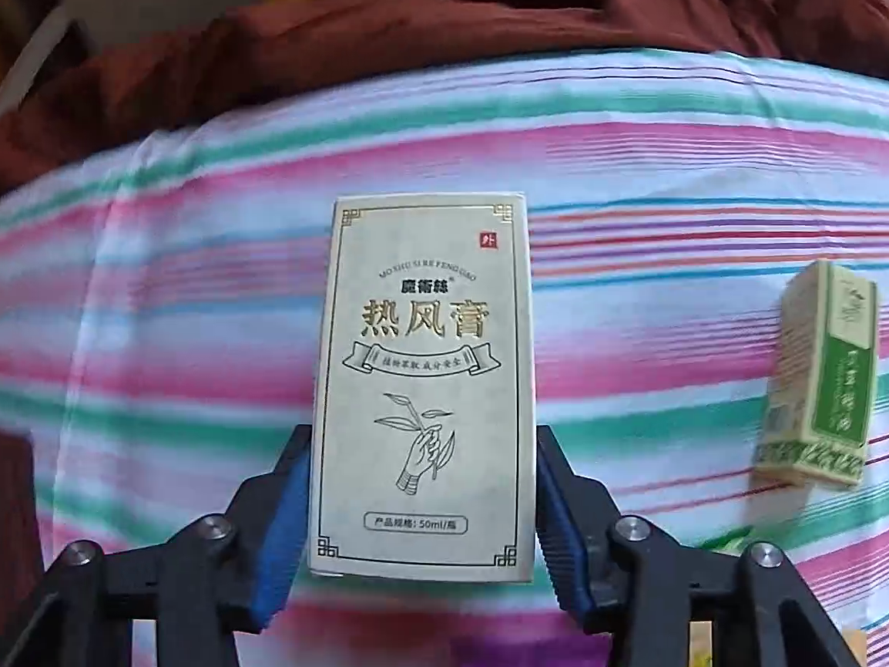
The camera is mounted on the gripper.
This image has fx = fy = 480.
Prompt: Looking at the picture, what's the actual width of the upright cream box?
Response: about 5.1 centimetres

Prompt: How far off is the upright cream box from whoever took this picture?
Response: about 10.8 centimetres

